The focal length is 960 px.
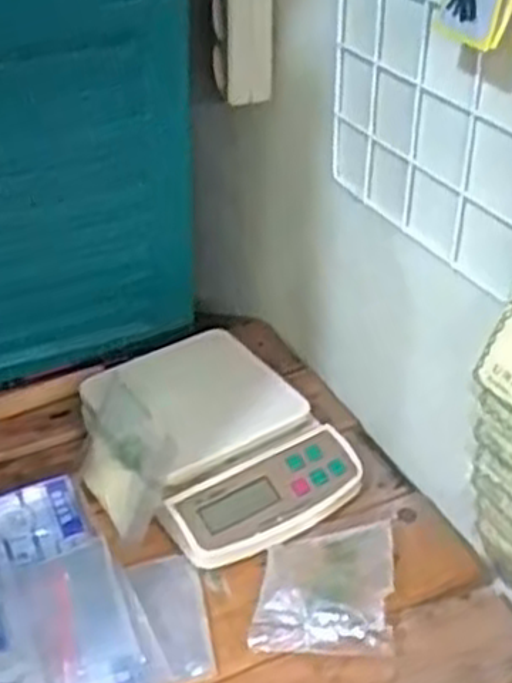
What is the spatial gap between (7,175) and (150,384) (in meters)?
0.229

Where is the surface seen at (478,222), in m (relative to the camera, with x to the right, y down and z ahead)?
(0.148, -0.079, 0.637)

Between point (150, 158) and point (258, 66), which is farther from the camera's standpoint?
point (150, 158)

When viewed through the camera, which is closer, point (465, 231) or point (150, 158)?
point (465, 231)

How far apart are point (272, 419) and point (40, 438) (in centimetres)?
20.5

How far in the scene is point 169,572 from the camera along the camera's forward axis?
69.7 cm

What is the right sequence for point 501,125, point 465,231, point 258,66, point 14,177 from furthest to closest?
point 14,177
point 258,66
point 465,231
point 501,125

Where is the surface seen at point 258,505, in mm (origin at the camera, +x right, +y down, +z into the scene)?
(2, 125, 741)

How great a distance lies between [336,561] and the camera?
0.704m

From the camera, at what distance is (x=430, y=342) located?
0.808 metres

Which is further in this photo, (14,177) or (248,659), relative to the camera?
(14,177)

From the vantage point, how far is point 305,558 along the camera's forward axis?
0.713m

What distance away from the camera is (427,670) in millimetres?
647

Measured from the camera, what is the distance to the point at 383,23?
0.643 metres

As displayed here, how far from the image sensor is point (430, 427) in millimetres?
838

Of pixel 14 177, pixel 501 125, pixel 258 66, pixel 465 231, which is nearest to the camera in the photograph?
pixel 501 125

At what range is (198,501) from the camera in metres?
0.730

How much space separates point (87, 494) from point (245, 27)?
1.250 feet

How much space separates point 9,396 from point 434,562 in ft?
1.275

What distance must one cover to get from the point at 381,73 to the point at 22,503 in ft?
1.367

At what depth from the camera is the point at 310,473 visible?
0.748 meters

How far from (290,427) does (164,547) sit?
0.134 m

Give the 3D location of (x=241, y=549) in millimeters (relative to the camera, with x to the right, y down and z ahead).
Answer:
(-11, 151, 709)
